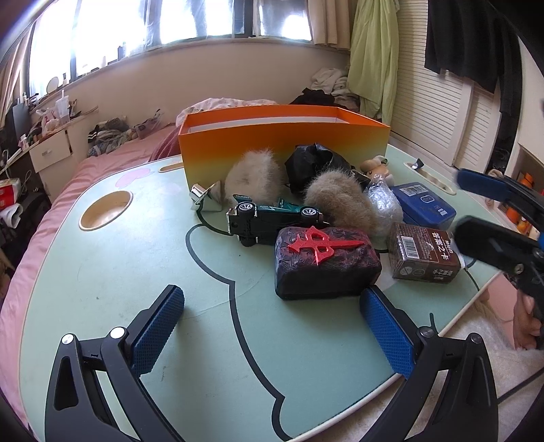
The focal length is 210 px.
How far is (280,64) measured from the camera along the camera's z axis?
1.198 meters

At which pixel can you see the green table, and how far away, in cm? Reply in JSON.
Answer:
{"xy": [102, 272], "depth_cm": 12.7}

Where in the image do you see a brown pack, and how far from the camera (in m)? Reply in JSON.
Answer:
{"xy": [425, 252], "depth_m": 0.119}

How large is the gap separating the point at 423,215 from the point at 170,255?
0.715 feet

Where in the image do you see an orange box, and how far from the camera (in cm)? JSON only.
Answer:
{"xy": [282, 139], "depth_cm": 18.4}

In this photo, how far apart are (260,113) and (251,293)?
0.257m

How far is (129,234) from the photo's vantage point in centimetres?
16.3

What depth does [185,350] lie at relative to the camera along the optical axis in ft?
0.304

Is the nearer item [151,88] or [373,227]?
[373,227]

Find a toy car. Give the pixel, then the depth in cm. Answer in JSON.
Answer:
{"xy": [269, 218], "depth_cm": 14.2}

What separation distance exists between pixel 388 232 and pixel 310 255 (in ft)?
0.274

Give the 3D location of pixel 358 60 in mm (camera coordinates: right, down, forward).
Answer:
(576, -1100, 961)

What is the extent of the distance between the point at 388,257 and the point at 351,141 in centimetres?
13.7

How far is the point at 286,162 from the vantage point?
18.5 cm

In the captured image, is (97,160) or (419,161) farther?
(97,160)

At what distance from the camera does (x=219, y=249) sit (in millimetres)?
153

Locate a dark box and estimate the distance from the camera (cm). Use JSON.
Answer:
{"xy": [326, 265], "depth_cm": 10.5}

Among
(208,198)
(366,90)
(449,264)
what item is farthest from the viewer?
(366,90)

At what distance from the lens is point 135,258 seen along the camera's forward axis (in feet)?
0.464

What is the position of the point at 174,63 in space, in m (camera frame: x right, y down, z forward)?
(-0.652, -1.114, 0.989)

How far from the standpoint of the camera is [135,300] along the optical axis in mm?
113

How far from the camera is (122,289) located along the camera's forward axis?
0.118 m
